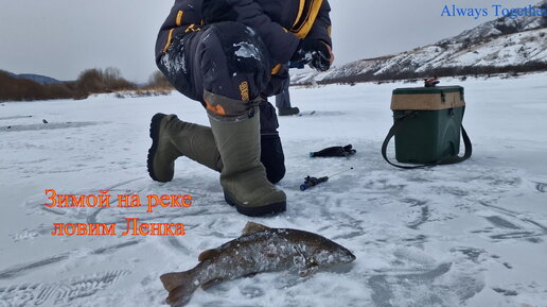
the green rubber boot located at (245,167), width Answer: Around 15cm across.
The green cooler box or the green rubber boot located at (245,167): which one is farther away from the camera? Answer: The green cooler box is the farther one.
Along its longest axis, how long is the black glove located at (335,152)? Answer: 25cm or so.
I'd like to know the width of the green cooler box. Answer: I'd say 38cm.
